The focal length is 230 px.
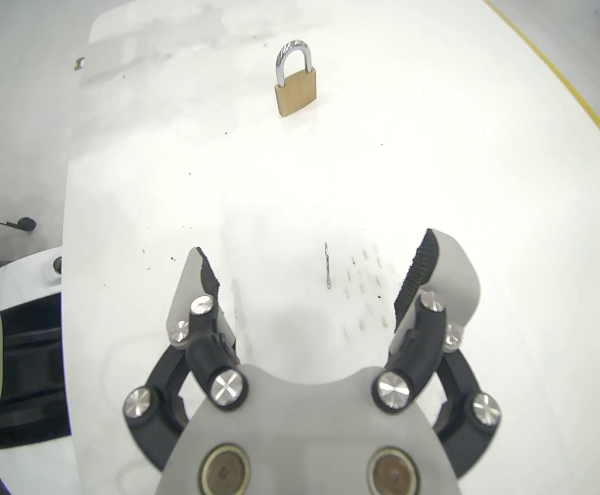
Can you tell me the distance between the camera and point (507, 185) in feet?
0.635

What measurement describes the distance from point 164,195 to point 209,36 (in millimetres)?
251

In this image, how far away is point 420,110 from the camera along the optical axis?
0.228m

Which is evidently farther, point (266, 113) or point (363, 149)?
point (266, 113)

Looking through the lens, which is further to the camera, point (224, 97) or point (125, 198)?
point (224, 97)

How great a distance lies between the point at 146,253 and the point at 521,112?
1.331ft

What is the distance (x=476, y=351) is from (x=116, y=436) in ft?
0.907

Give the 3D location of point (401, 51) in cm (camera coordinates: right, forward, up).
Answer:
(12.3, 26.0, 22.7)

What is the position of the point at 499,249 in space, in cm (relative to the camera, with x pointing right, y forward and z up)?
(16.3, 17.5, -1.0)

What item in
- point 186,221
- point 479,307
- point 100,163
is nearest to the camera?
point 479,307

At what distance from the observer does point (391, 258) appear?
178mm

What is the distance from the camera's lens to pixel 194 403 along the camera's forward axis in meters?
0.128

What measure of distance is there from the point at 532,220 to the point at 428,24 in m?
0.288

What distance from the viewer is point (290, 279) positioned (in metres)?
0.179

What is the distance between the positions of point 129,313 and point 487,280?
293mm

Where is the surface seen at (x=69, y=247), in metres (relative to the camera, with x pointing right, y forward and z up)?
(-0.228, 0.204, -0.011)

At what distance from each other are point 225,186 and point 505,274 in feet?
0.821

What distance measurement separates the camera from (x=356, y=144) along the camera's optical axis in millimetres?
218

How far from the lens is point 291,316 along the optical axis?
17.0cm

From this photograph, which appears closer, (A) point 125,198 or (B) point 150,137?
(A) point 125,198

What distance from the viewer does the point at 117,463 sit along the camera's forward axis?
0.476 feet

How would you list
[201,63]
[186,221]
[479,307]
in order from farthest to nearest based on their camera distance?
[201,63]
[186,221]
[479,307]

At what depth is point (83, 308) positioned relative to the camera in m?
0.185
